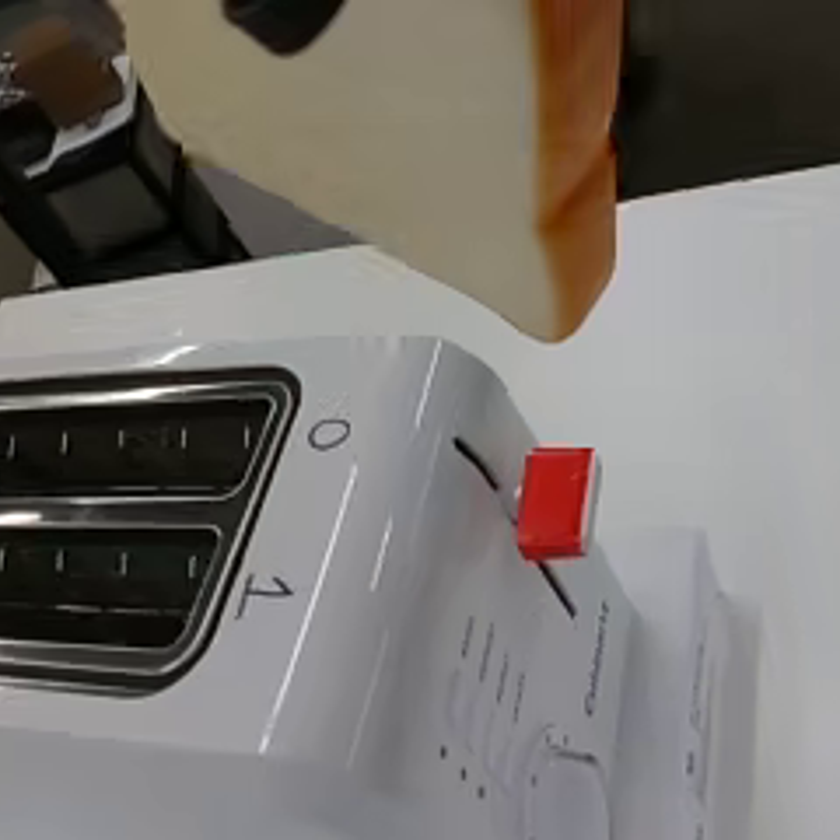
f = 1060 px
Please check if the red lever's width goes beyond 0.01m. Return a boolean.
True
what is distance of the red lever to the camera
0.308m.
